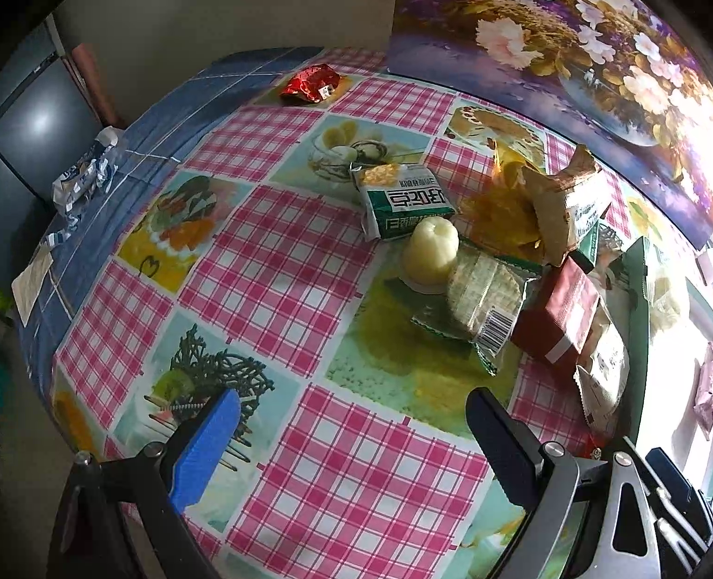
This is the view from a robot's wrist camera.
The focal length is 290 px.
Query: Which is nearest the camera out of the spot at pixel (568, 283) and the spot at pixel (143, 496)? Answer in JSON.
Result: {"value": "spot at pixel (143, 496)"}
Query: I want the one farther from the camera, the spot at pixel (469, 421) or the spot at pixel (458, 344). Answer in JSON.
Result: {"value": "spot at pixel (458, 344)"}
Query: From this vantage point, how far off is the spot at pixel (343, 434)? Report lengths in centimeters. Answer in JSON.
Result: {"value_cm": 15}
